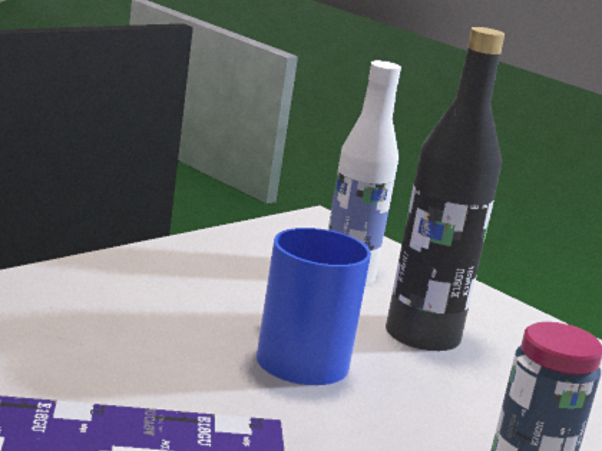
Q: Looking at this photo, would you say the bottle at x=449, y=209 is nearer to the camera than the jar at x=545, y=411?
A: no
Q: Looking at this photo, would you say point x=220, y=374 is nearer to the camera than point x=238, y=258?
A: yes
Q: Looking at this photo, would you say point x=485, y=391 is nearer to the camera than point x=519, y=319?
A: yes
Q: the depth at point x=404, y=282?
A: Looks like 106.8 centimetres.
Q: What's the distance to point x=460, y=321 from the camera position?
A: It's about 107.8 centimetres away.
Q: How far back from the lens is point x=46, y=351?
A: That's 96.2 centimetres.
